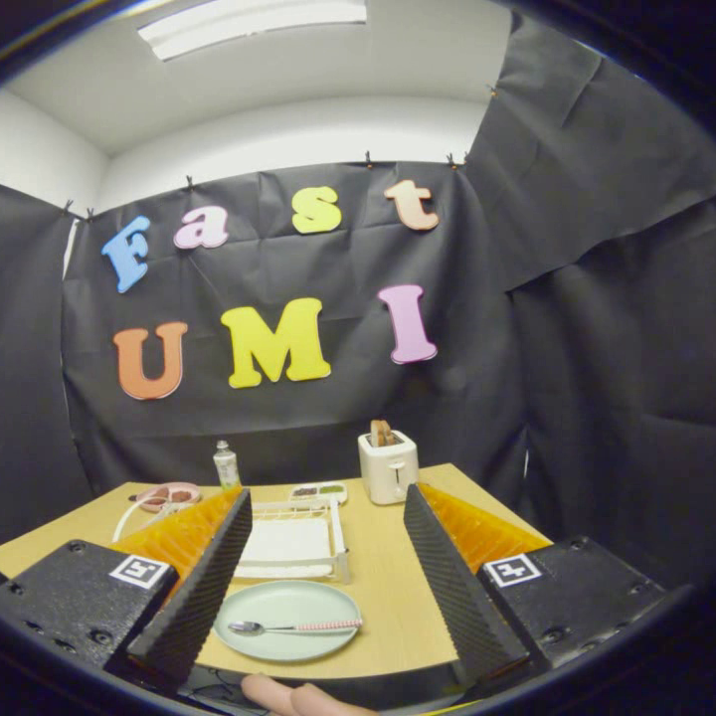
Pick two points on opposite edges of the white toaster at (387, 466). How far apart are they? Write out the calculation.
Physical size ~ 13.3 cm
Opposite edges: (361, 470), (418, 463)
Size in the image = sqrt((418 - 361)**2 + (470 - 463)**2) = 57 px
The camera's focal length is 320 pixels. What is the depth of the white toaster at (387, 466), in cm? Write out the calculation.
Distance from the camera = focal length * physical size / size in the image = 320 * 13.3 / 57 = 74.7 cm
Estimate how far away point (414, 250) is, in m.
1.11
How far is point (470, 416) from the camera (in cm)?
106.6
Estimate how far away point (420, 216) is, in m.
1.11
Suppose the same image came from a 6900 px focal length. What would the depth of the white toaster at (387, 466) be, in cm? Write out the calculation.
Distance from the camera = focal length * physical size / size in the image = 6900 * 13.3 / 57 = 1610.0 cm
